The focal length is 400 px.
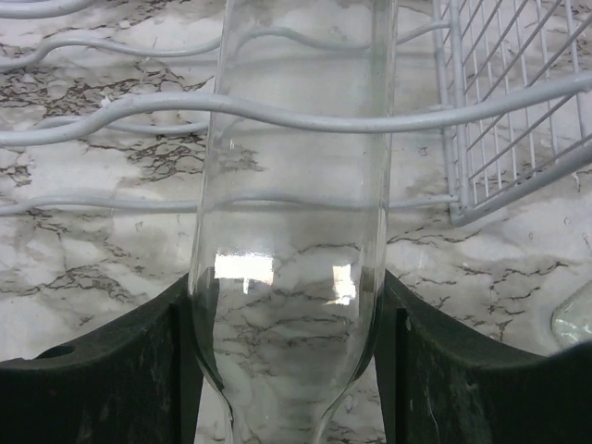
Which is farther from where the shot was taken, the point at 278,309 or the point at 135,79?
the point at 135,79

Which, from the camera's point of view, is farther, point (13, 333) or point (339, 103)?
point (13, 333)

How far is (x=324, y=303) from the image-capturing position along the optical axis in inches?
4.01

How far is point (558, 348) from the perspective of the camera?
176mm

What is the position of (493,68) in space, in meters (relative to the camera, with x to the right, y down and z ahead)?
(0.100, -0.077, 0.199)

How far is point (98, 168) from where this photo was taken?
210 millimetres

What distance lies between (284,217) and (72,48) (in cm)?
19.2

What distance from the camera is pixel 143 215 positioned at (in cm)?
20.4

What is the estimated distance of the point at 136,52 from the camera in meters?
0.219

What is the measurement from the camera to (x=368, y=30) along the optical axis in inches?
4.54

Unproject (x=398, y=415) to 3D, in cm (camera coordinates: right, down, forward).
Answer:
(2.4, 4.6, 9.4)

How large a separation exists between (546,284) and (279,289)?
144mm

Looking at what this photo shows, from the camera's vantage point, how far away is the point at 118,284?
0.199m

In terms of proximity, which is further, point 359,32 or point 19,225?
point 19,225

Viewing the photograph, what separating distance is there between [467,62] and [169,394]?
0.654 feet

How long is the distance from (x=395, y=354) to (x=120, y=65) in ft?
0.677

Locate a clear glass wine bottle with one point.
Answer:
(293,185)

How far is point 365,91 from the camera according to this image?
0.375 feet
